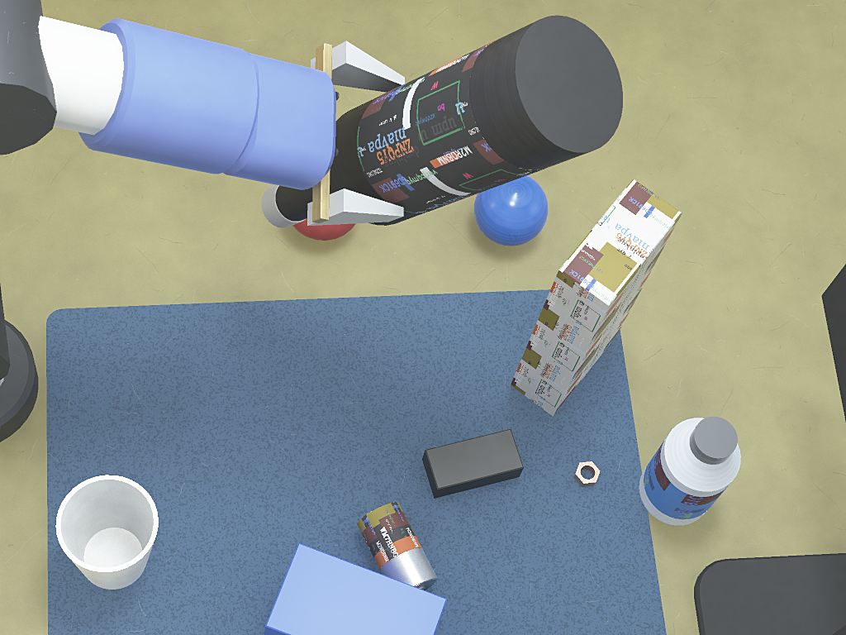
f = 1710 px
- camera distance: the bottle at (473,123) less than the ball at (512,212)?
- yes
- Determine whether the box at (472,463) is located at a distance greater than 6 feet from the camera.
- no
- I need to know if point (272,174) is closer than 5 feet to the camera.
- yes
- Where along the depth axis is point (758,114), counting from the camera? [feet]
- 4.6 feet
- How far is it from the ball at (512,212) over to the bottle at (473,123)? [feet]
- 1.2 feet
